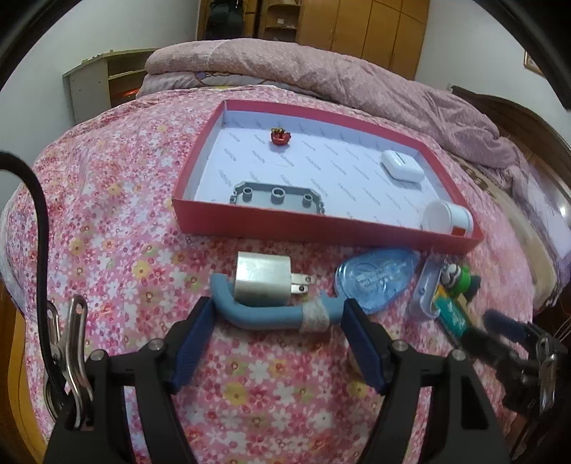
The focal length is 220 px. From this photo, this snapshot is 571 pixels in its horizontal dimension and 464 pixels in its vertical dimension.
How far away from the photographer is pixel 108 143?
17.2cm

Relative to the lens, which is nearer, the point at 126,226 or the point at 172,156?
the point at 126,226

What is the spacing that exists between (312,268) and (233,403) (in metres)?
0.095

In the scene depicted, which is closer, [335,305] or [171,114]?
[335,305]

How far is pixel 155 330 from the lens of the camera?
0.343 feet

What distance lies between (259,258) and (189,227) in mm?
56

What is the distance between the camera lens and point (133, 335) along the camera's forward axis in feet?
0.323

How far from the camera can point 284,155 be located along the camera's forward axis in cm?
20.2

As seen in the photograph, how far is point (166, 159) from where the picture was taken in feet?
0.582

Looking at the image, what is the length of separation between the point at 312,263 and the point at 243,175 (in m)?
0.094

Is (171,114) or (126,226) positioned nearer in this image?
(126,226)

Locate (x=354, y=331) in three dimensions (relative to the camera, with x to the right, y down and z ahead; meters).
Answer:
(0.036, 0.041, 0.091)

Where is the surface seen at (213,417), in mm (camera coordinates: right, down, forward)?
(-32, 90, 84)

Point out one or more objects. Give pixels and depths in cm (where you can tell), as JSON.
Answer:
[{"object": "red tray", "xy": [321, 228], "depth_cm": 13.5}, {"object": "teal lighter", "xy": [451, 314], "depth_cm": 12.3}, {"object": "wardrobe", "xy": [360, 25]}, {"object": "blue clear case", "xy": [378, 278]}, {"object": "flowered bedspread", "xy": [106, 221], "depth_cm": 13.6}, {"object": "white charger plug", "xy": [262, 281], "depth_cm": 10.7}]

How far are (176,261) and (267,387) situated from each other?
0.092 metres

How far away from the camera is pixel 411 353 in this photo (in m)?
0.065

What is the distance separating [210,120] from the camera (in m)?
0.175

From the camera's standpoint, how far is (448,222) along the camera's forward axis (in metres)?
0.141
